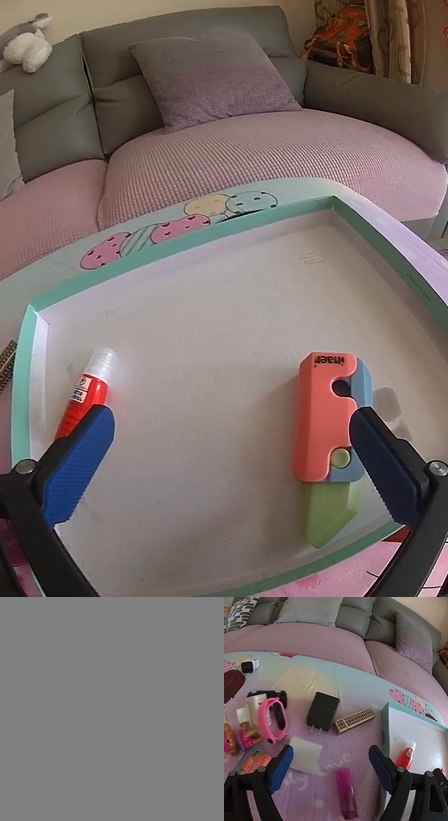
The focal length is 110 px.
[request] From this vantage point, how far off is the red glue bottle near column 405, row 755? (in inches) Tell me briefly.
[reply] Depth: 6.2 in.
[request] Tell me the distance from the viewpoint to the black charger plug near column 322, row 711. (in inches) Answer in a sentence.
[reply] It's roughly 6.6 in from the lens.
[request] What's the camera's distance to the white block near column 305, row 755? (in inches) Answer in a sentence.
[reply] I'd say 4.9 in.
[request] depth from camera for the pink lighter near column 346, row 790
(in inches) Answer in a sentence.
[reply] I'd estimate 4.8 in.
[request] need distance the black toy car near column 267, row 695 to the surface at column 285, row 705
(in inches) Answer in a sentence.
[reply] I'd say 1.4 in.
